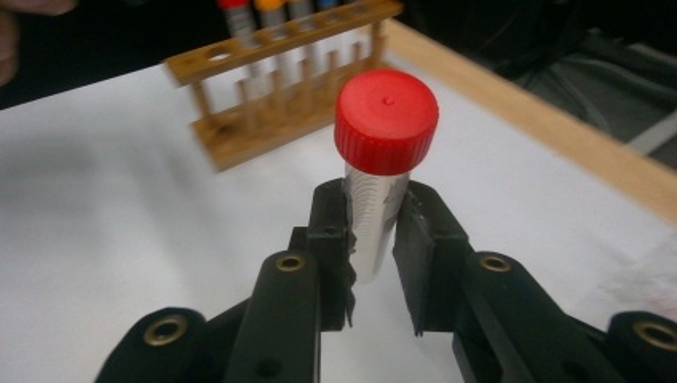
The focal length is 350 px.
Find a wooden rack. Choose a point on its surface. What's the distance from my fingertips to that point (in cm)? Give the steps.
Where the fingertips would meet: at (365, 217), depth ≈ 11.2 cm
Wooden rack: at (243, 131), depth ≈ 33.8 cm
Ahead = object depth - fingertip depth = 33.8 - 11.2 = 22.6 cm
Right of the fingertips ≈ -10.0 cm
Down from the fingertips ≈ -6.7 cm
Total distance = sqrt(ahead^2 + right^2 + down^2) = sqrt(22.6^2 + (-10.0)^2 + (-6.7)^2) = 25.6 cm
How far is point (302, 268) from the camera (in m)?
0.069
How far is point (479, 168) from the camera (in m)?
0.327
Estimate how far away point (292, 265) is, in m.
0.073
